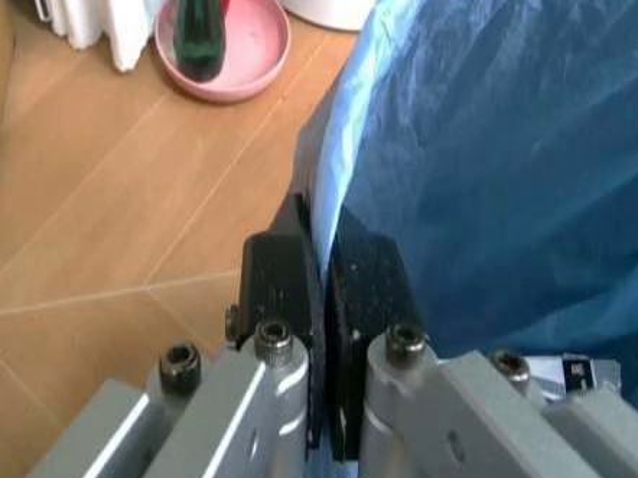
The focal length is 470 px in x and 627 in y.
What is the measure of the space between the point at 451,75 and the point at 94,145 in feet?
1.781

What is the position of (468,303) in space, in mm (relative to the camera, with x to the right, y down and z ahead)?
(86, 28, 284)

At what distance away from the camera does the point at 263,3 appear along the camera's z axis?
0.753 meters

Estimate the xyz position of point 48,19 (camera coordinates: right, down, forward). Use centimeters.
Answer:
(-40.6, -24.7, 65.0)

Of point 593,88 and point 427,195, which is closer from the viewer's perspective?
point 593,88

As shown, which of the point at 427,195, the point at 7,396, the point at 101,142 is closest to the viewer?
the point at 427,195

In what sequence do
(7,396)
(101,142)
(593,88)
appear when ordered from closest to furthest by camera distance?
(593,88)
(7,396)
(101,142)

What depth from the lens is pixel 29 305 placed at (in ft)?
1.621

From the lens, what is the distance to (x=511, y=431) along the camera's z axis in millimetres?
68

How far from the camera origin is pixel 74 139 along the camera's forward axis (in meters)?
0.595

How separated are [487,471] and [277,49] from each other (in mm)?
706

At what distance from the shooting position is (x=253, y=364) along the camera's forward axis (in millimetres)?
80

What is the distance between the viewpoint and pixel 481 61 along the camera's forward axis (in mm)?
192

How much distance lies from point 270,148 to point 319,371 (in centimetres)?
57.3

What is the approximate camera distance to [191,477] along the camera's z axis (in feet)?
0.207

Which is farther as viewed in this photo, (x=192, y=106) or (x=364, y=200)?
(x=192, y=106)

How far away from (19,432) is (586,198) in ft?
1.645

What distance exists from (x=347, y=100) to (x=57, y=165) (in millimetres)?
576

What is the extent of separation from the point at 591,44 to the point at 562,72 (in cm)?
1.2

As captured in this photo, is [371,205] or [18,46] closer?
[371,205]

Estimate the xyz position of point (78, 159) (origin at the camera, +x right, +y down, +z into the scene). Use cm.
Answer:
(-31.9, -7.9, 58.4)

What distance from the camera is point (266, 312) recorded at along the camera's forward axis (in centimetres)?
9.5

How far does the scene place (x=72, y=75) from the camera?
0.641m
